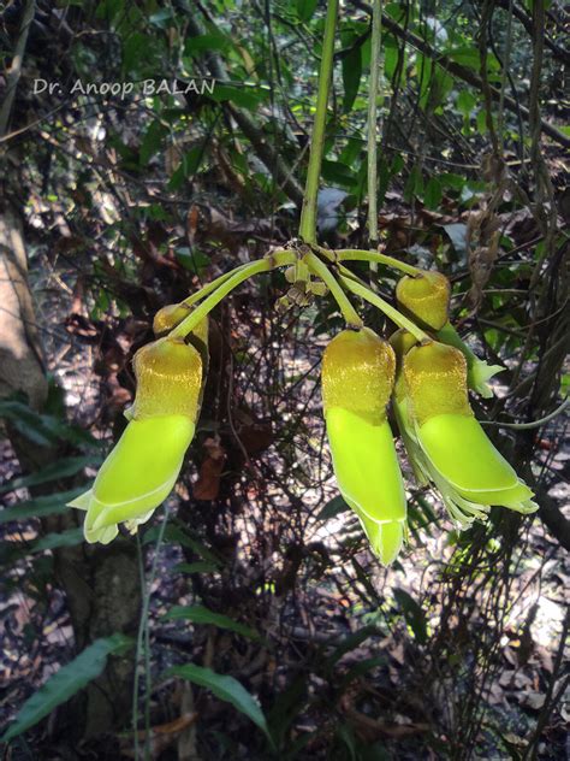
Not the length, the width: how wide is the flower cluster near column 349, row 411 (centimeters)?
Looks like 8.1 cm.

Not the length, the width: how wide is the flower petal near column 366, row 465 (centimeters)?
Looks like 1.4 cm.

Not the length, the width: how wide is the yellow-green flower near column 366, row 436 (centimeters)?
Looks like 1.4 cm.

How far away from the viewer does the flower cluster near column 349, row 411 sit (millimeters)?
It's 217 mm away.

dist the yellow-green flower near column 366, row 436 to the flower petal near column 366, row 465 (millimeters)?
I get 7 mm.

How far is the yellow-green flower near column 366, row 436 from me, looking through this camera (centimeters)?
Around 21.5 cm.

